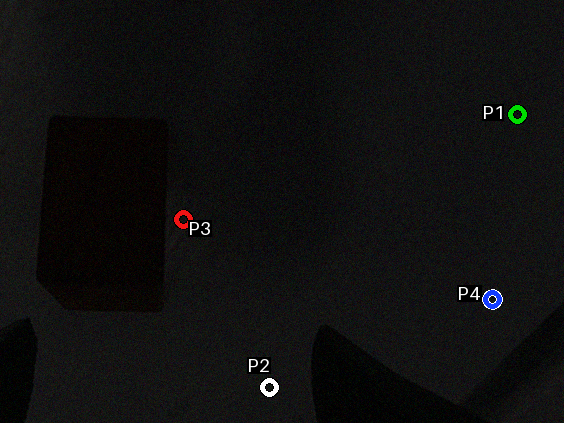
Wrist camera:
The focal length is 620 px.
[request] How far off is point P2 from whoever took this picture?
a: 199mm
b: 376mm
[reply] a
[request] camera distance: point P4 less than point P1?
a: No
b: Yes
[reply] a
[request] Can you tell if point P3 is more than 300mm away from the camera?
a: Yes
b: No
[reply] b
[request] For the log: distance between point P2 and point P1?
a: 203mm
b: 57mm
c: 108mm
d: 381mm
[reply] c
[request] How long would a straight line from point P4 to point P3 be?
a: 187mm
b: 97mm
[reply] b
